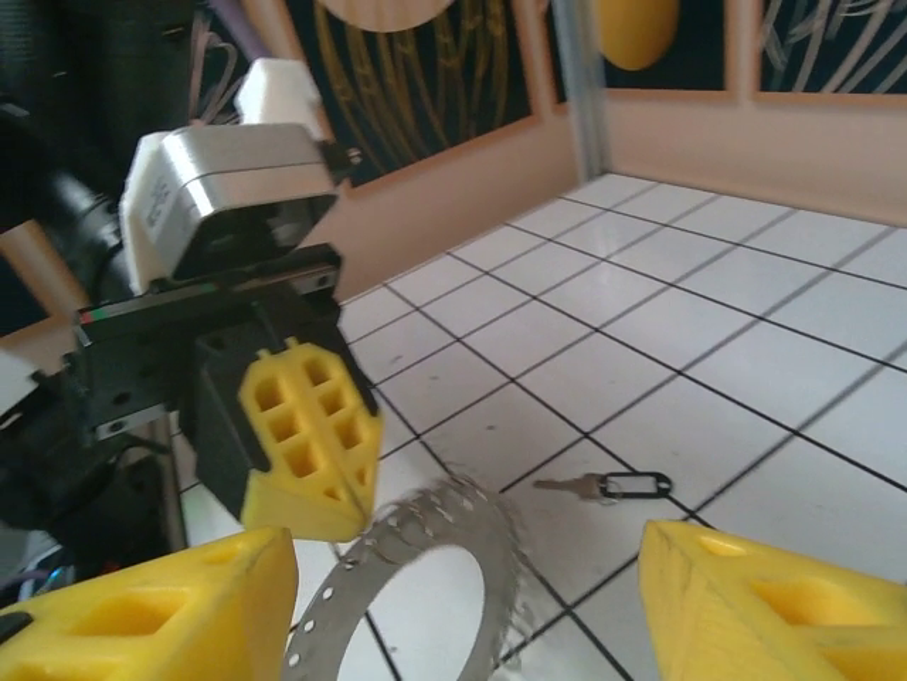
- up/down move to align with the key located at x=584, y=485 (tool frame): down: 18.6 cm
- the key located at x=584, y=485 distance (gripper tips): 31.3 cm
